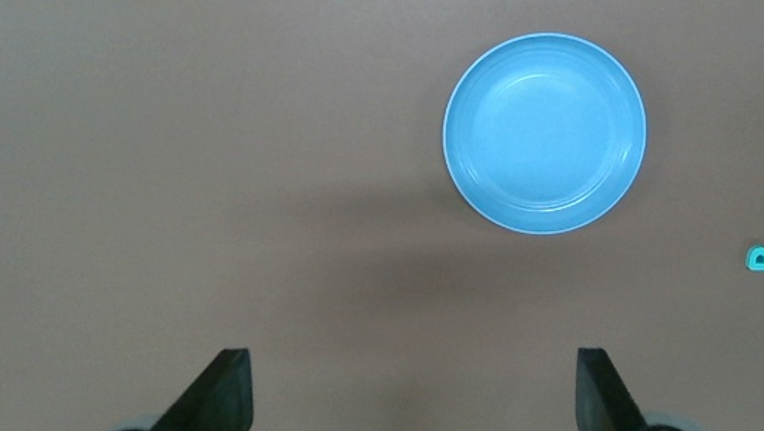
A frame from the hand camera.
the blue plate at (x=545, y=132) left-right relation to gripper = Right
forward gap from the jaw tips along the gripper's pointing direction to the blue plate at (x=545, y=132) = 39.5 centimeters
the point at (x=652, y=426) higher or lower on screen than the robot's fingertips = Lower
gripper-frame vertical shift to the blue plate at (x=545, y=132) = 4.8 centimeters up
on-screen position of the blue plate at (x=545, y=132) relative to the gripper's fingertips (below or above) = Above
